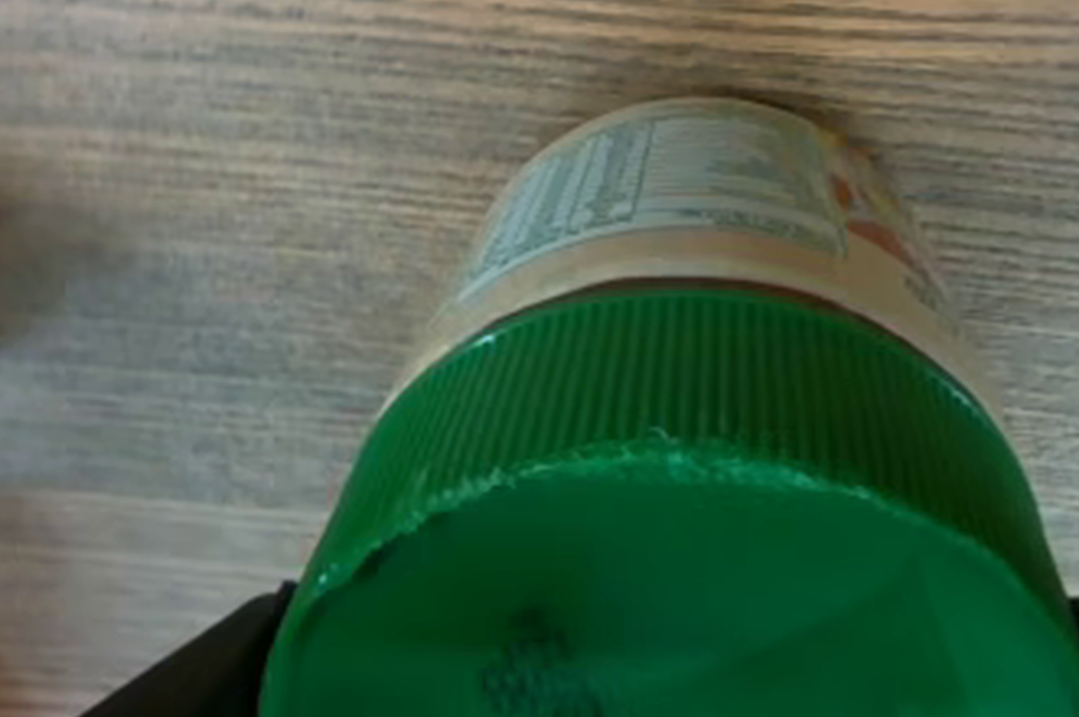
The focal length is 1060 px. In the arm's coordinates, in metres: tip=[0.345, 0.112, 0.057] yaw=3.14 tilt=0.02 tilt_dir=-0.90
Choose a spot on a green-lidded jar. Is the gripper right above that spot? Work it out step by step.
Green-lidded jar: pixel (679, 627)
Going straight down, the gripper lands at: (678, 650)
Offset right in the image: about 0.000 m
Offset up in the image: about 0.017 m
Image right, in the arm's axes = (cos(yaw), sin(yaw)) = (cos(3.14), sin(3.14)) = (-1.000, 0.002)
Image up, in the arm's axes = (-sin(yaw), cos(yaw)) = (-0.002, -1.000)
Move = offset right * image right + offset up * image up = 0.000 * (-1.000, 0.002) + 0.017 * (-0.002, -1.000) = (0.000, -0.017) m
New position = tip + move = (0.345, 0.112) + (0.000, -0.017) = (0.345, 0.095) m
Distance to move = sqrt(0.000^2 + (-0.017)^2) = 0.017 m
Lined up (within 0.02 m)? 0.017 < 0.02, so yes
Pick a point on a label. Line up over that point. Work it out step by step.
Label: pixel (702, 187)
Going straight down, the gripper lands at: (678, 650)
Offset right in the image: about 0.002 m
Offset up in the image: about 0.033 m
Image right, in the arm's axes = (cos(yaw), sin(yaw)) = (cos(3.14), sin(3.14)) = (-1.000, 0.002)
Image up, in the arm's axes = (-sin(yaw), cos(yaw)) = (-0.002, -1.000)
Move = offset right * image right + offset up * image up = 0.002 * (-1.000, 0.002) + 0.033 * (-0.002, -1.000) = (-0.002, -0.033) m
New position = tip + move = (0.345, 0.112) + (-0.002, -0.033) = (0.343, 0.079) m
Distance to move = sqrt((-0.002)^2 + (-0.033)^2) = 0.033 m
Already lined up (within 0.02 m)? 0.033 >= 0.02, so no
